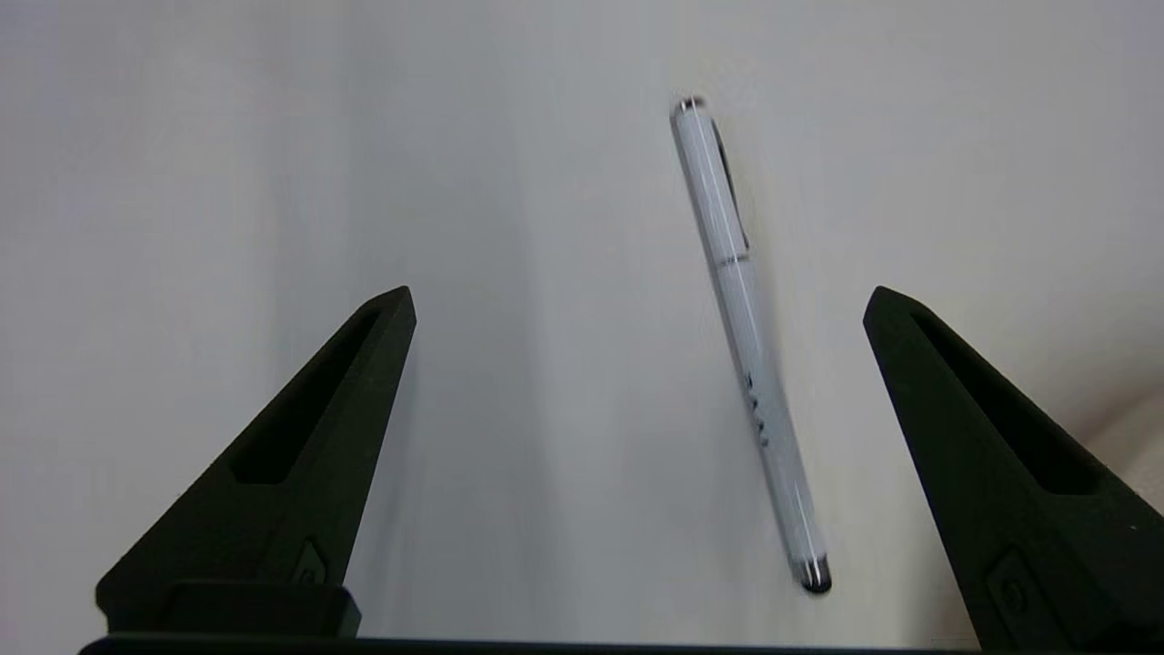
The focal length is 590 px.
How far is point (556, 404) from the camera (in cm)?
18.0
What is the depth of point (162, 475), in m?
0.162
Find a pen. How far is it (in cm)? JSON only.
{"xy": [701, 146], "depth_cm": 19.4}
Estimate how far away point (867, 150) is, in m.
0.201
